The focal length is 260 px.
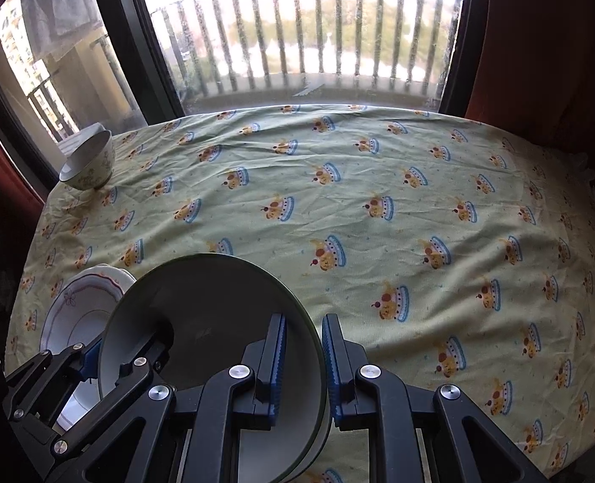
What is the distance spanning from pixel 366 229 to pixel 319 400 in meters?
0.213

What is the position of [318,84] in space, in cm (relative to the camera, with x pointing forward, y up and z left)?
(56.9, 39.6, -5.1)

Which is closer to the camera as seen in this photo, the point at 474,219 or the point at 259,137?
the point at 474,219

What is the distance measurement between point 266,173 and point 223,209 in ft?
0.245

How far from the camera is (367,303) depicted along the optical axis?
9.29 inches

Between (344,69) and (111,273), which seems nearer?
(111,273)

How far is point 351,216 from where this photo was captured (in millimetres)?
288

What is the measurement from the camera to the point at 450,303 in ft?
0.737

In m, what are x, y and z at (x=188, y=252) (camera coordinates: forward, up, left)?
(0.280, -0.011, 0.125)

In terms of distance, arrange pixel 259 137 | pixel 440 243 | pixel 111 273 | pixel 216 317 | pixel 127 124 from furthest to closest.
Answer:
pixel 127 124 → pixel 259 137 → pixel 440 243 → pixel 111 273 → pixel 216 317

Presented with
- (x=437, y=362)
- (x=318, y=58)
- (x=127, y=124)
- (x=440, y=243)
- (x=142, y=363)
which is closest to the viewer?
(x=142, y=363)

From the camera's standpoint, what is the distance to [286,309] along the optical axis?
0.383 ft

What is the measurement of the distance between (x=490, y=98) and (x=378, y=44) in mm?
277

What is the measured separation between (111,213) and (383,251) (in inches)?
15.56

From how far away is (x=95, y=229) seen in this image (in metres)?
0.324

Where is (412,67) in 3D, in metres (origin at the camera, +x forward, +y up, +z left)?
(0.488, 0.429, -0.273)

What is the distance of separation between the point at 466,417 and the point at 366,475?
0.178m

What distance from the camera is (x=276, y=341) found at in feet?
0.317

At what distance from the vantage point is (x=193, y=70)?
53.5 centimetres

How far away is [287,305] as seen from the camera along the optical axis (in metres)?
0.117

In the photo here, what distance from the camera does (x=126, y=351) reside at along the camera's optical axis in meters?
0.119

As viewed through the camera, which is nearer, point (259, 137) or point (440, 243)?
point (440, 243)

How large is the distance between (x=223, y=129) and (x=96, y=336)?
14.38 inches
